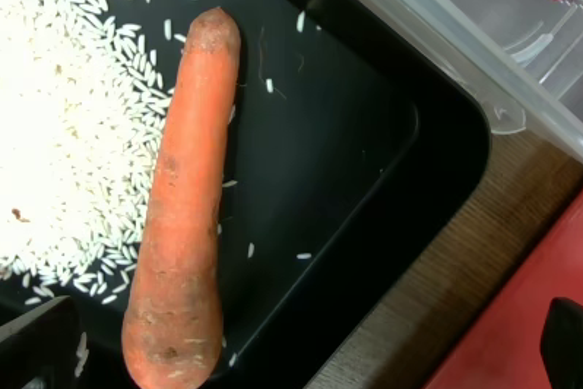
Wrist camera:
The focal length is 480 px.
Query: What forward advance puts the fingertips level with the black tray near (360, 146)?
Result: About 4 inches.
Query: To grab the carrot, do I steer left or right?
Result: Left.
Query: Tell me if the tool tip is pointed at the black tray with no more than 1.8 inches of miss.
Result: Yes.
